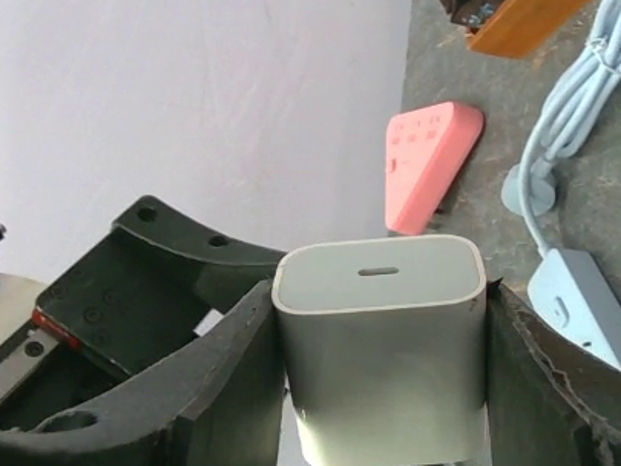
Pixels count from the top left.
Operator: Give the range difference of pixel [275, 305] relative to pixel [109, 410].
A. 66 mm
B. 45 mm
Robot: B
Operator: So how far away from us is pixel [264, 206] in this picture?
A. 525 mm
B. 793 mm
Robot: B
Operator: Tell me the depth offset from pixel [187, 293] to pixel [134, 189].
A. 203 mm
B. 490 mm
C. 315 mm
D. 760 mm
Robot: B
